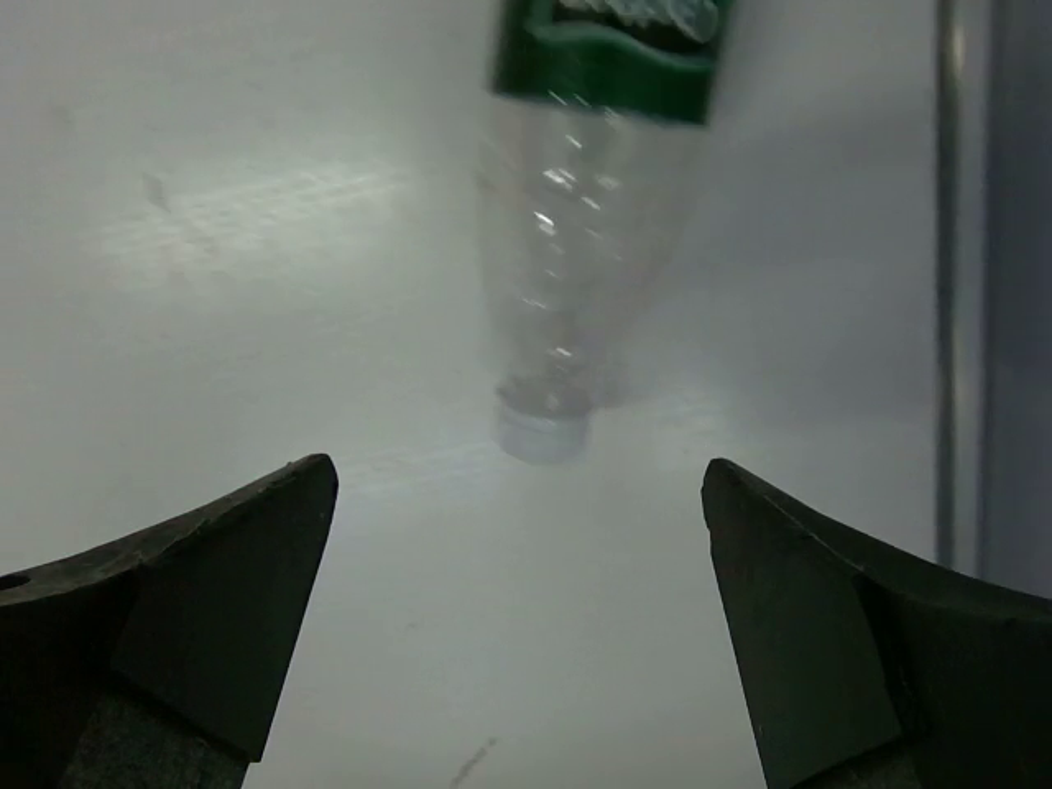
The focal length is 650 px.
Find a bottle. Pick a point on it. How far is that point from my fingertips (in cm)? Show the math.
Where the fingertips would meet: pixel (515, 472), depth ≈ 14.9 cm
Bottle: pixel (600, 86), depth ≈ 15.3 cm
Forward = object depth − fingertip depth = 15.3 − 14.9 = 0.4 cm
Right of the fingertips ≈ 2.0 cm
Down from the fingertips ≈ -9.2 cm
Straight-line distance = √(forward² + right² + down²) = √(0.4² + 2.0² + (-9.2)²) = 9.4 cm
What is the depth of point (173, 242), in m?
0.235
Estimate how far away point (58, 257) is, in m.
0.239
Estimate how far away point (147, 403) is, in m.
0.261
